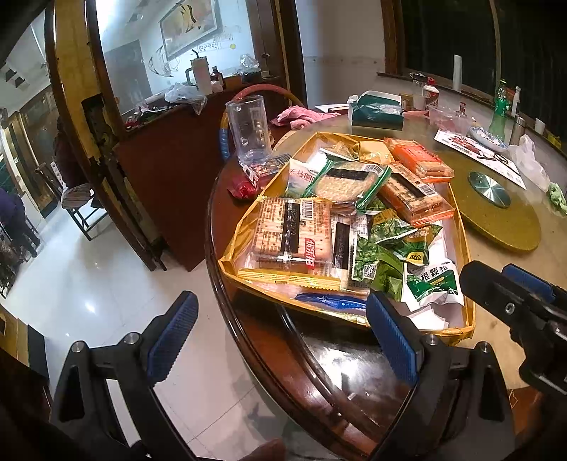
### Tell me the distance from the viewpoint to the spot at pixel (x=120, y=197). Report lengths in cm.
90.5

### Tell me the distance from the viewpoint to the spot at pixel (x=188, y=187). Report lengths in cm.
113.9

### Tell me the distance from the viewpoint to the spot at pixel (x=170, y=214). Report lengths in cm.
109.8

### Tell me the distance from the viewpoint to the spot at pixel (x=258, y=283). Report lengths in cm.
17.8

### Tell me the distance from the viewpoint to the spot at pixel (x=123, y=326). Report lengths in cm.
97.1

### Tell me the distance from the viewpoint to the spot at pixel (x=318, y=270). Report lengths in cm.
17.6

